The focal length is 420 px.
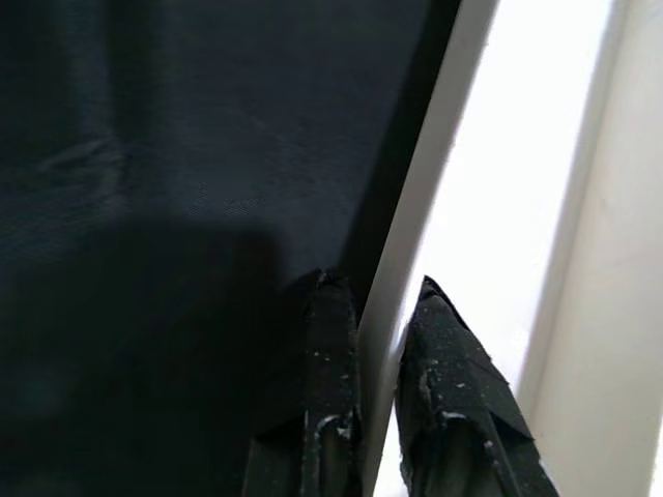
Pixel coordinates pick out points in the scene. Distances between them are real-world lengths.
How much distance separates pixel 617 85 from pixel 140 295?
0.588ft

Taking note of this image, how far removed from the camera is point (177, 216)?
99 mm

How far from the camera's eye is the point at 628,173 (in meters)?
0.143

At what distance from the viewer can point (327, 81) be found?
11.5cm

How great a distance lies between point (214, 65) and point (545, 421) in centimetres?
14.9

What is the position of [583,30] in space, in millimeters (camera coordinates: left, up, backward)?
(-92, 77, -153)

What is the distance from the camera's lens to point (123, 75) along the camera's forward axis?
0.324 ft

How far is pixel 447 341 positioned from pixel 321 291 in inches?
1.01

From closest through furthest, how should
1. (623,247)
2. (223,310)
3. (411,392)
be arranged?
(411,392) → (223,310) → (623,247)

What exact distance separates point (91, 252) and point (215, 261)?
27 mm

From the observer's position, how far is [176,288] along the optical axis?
9.7 centimetres

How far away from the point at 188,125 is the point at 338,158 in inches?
1.53

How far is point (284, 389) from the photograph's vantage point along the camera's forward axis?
6.4 cm

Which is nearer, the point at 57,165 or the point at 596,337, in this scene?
the point at 57,165

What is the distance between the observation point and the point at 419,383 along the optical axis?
65mm

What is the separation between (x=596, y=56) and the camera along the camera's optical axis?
0.157 meters

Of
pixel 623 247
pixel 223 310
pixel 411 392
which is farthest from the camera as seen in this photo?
pixel 623 247

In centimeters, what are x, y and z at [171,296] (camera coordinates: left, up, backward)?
(3.7, -1.3, -9.7)

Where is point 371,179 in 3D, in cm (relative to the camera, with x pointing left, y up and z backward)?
(-1.1, 1.7, -11.6)

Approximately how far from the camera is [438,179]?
7.7cm

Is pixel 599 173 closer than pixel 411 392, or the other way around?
pixel 411 392

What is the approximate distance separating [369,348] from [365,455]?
0.019 meters

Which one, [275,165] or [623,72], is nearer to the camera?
[275,165]
